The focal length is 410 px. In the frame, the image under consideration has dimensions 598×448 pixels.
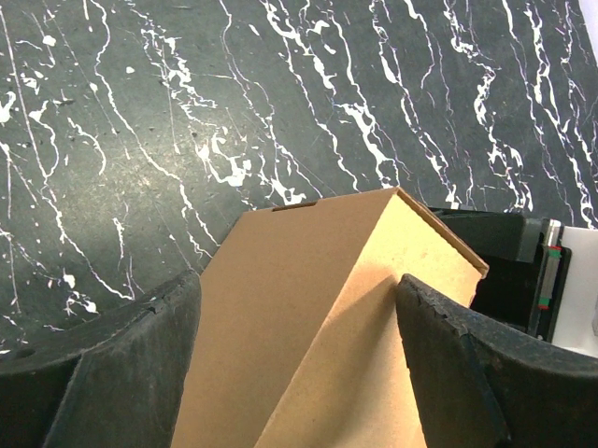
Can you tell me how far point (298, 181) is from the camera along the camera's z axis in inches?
13.13

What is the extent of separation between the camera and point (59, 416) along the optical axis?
0.205 ft

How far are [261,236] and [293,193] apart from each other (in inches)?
3.81

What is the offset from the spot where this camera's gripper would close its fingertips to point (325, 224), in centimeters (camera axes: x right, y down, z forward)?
(1.3, -1.9, 3.5)

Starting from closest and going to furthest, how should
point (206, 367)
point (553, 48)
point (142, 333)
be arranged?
point (142, 333)
point (206, 367)
point (553, 48)

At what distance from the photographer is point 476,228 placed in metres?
0.201

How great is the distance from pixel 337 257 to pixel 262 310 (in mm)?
43

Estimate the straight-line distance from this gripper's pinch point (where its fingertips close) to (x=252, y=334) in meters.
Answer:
0.036

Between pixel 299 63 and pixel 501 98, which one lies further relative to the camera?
pixel 501 98

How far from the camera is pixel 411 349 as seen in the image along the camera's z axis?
12.4 centimetres

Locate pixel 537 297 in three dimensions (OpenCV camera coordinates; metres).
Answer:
(0.109, 0.034, 0.182)

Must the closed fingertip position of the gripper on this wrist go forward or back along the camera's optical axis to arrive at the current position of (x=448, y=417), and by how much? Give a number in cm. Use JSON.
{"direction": "back", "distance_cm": 5.6}

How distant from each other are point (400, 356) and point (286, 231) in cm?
9.0

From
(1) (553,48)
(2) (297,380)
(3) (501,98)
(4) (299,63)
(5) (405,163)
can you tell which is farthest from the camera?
(1) (553,48)

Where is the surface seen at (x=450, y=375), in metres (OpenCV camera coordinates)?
(0.035, 0.035, 0.091)

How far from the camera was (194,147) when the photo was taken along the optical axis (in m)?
0.296

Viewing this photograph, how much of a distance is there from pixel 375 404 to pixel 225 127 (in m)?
0.229

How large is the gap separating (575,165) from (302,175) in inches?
15.50

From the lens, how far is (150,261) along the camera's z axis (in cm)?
28.1

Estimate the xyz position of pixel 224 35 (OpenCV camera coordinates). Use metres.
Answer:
(-0.057, -0.143, 0.308)

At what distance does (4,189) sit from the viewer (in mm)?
244

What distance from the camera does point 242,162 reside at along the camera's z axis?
0.312 meters

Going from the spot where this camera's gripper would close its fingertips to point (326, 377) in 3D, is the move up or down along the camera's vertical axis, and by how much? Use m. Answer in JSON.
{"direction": "down", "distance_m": 0.033}

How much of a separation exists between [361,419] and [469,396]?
0.234ft

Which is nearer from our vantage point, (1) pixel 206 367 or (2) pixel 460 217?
(1) pixel 206 367

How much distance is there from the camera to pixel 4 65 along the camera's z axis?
0.246 meters

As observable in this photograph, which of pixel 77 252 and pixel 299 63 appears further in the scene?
pixel 299 63
